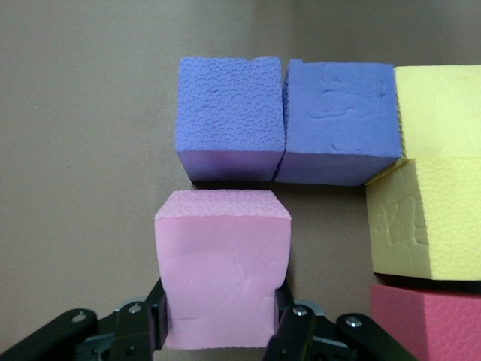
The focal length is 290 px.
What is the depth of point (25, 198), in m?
0.209
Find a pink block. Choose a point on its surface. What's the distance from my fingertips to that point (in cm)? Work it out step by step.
Where the fingertips would meet: at (224, 293), depth ≈ 16.4 cm
Pink block: at (224, 240), depth ≈ 12.4 cm
Forward = object depth - fingertip depth = 12.4 - 16.4 = -4.0 cm
Right of the fingertips ≈ 0.2 cm
Down from the fingertips ≈ -3.8 cm
Total distance = √(forward² + right² + down²) = √((-4.0)² + 0.2² + (-3.8)²) = 5.5 cm
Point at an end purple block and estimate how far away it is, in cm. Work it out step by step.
Pixel: (229, 124)
Opposite edges: (176, 119), (282, 119)
Span in pixels = 282 - 176 = 106 px
Actual span ≈ 5.7 cm
Distance from the camera = focal length × actual span / span in pixels = 290 × 5.7 / 106 = 15.6 cm
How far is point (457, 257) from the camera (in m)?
0.136
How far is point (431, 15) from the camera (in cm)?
25.0
